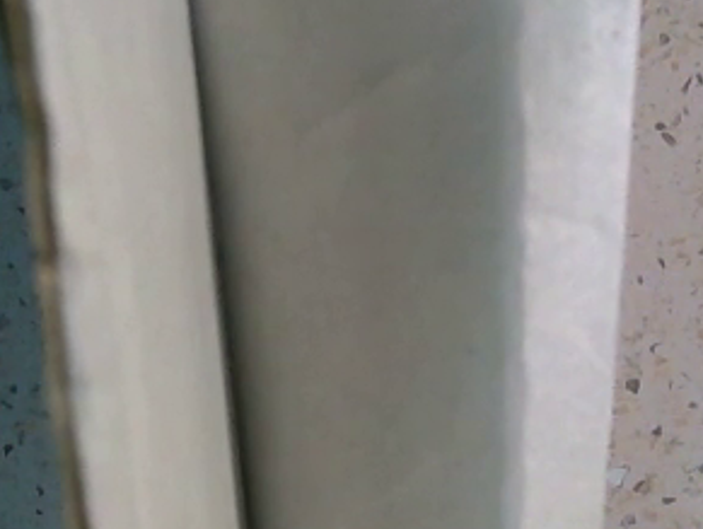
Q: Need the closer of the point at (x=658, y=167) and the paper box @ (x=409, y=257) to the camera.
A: the paper box @ (x=409, y=257)
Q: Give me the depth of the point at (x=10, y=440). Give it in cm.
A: 20.3 cm
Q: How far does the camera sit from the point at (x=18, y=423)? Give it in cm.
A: 20.2 cm
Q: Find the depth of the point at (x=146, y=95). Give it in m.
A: 0.045 m
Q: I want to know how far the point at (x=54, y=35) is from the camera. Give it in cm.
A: 3.9 cm
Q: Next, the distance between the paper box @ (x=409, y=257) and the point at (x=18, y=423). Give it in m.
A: 0.174 m
